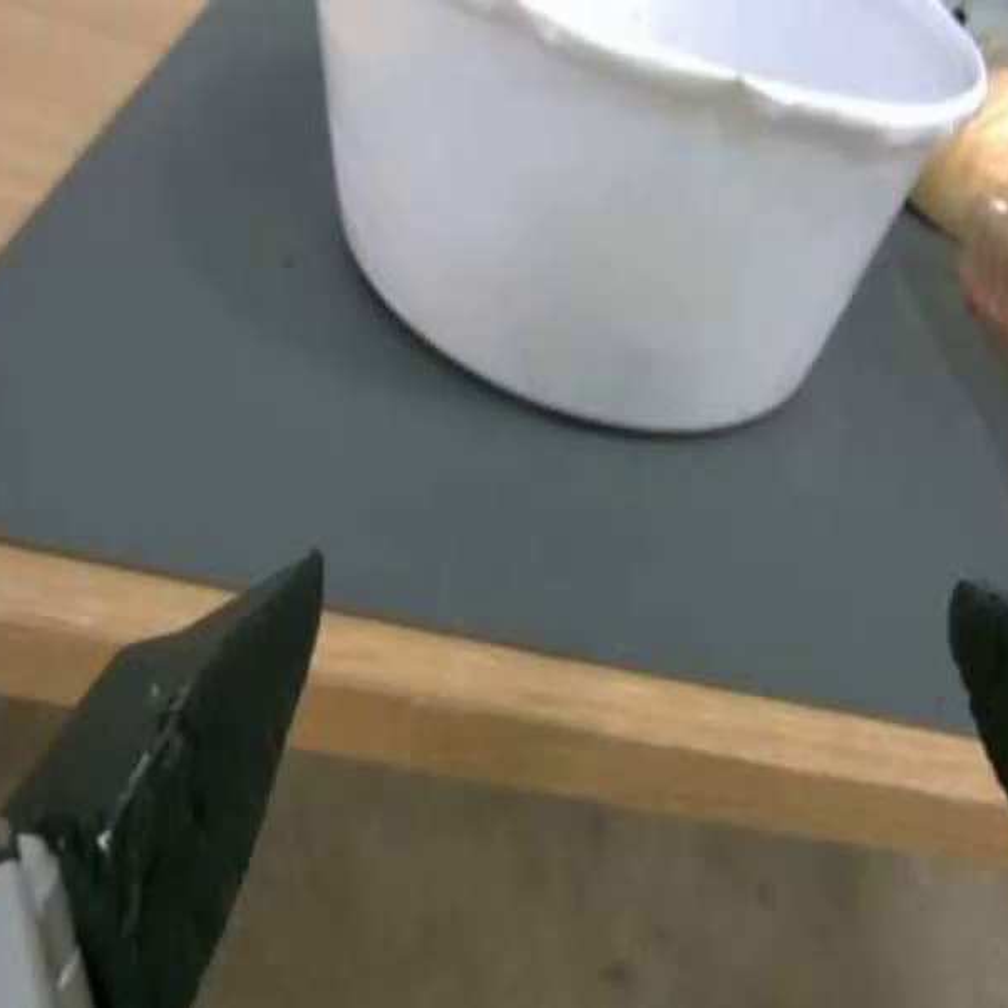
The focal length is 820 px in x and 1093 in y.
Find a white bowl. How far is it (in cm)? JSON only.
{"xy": [623, 203], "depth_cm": 21.5}
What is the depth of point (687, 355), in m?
0.251
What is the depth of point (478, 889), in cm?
101.0
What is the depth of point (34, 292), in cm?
24.3
